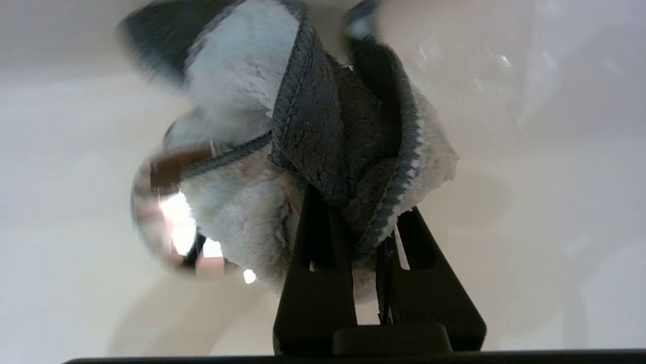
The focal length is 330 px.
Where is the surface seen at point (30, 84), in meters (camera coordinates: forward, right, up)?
(0.160, -0.145, 0.051)

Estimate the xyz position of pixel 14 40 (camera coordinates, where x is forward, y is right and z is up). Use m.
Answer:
(0.153, -0.146, 0.069)

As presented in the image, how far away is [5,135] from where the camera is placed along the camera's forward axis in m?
0.16

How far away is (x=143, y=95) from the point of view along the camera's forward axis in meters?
0.16

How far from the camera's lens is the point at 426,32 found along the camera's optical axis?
0.513 ft

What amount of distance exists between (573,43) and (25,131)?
27.0 cm

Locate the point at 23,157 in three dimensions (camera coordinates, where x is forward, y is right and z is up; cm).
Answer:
(16.7, -15.5, 1.5)

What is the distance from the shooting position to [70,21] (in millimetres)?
150

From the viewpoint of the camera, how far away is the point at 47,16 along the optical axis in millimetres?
150

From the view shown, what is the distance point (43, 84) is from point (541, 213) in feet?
0.82

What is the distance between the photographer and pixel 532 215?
159 mm

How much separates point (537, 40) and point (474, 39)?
0.03 m

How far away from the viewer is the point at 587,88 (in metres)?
0.15

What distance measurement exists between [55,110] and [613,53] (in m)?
0.27

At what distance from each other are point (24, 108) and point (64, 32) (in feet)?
0.15

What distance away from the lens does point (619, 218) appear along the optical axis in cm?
15.4

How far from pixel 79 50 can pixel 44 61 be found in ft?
0.06

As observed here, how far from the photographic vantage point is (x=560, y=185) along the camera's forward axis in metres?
0.15
